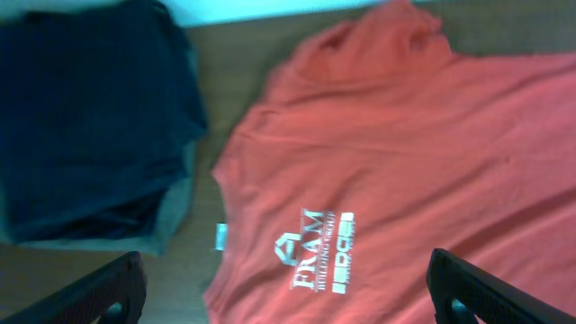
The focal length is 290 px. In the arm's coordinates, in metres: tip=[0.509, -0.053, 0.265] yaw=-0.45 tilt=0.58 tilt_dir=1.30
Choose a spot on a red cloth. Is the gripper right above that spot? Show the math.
Red cloth: pixel (399, 156)
Spot straight below the gripper: (312, 215)
Offset right in the picture ≈ 0.106 m
Offset up in the picture ≈ 0.073 m
Picture right, in the arm's axes = (cos(yaw), sin(yaw)) = (cos(-0.45), sin(-0.45)) = (0.900, -0.435)
Picture up, in the arm's axes = (-sin(yaw), cos(yaw)) = (0.435, 0.900)
Move = offset right * picture right + offset up * picture up = 0.106 * (0.900, -0.435) + 0.073 * (0.435, 0.900) = (0.127, 0.020) m
Target = tip + move = (0.509, -0.053) + (0.127, 0.020) = (0.636, -0.033) m
Length of the move = sqrt(0.127^2 + 0.020^2) = 0.129 m
Lined up (within 0.02 m)? 0.129 >= 0.02, so no
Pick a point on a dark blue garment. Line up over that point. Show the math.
Dark blue garment: pixel (103, 116)
Spot straight below the gripper: (312, 215)
Offset right in the picture ≈ -0.255 m
Offset up in the picture ≈ 0.116 m
Picture right, in the arm's axes = (cos(yaw), sin(yaw)) = (cos(-0.45), sin(-0.45)) = (0.900, -0.435)
Picture up, in the arm's axes = (-sin(yaw), cos(yaw)) = (0.435, 0.900)
Move = offset right * picture right + offset up * picture up = -0.255 * (0.900, -0.435) + 0.116 * (0.435, 0.900) = (-0.179, 0.215) m
Target = tip + move = (0.509, -0.053) + (-0.179, 0.215) = (0.330, 0.162) m
Length of the move = sqrt((-0.179)^2 + 0.215^2) = 0.280 m
Lined up already (within 0.02 m)? 0.280 >= 0.02, so no
